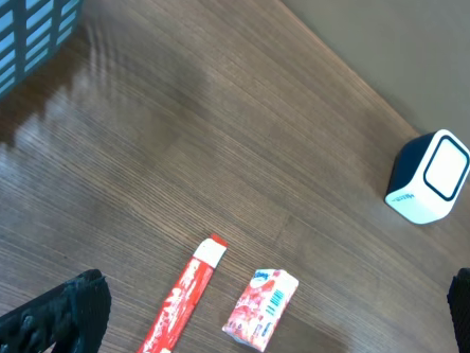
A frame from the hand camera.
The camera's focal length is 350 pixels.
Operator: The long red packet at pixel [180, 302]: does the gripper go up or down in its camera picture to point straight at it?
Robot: Looks like down.
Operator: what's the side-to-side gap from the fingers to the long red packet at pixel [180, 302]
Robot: 3.8 inches left, more or less.
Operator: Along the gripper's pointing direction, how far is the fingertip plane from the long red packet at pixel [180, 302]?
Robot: 6.5 inches more.
